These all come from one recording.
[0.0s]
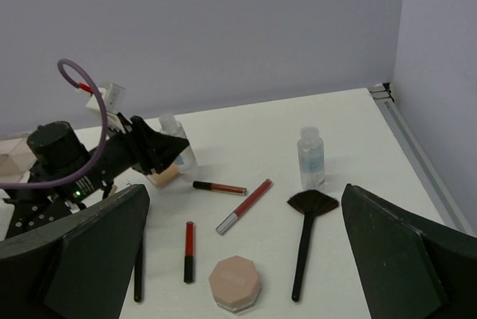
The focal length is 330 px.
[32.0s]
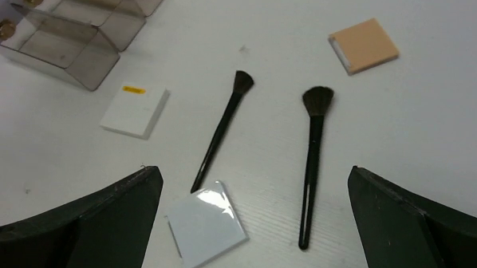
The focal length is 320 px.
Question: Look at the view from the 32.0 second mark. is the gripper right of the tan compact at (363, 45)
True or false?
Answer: false

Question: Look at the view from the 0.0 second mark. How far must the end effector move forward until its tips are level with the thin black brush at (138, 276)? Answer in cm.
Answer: 8.3 centimeters more.

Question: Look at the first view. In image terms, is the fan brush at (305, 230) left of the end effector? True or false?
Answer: false

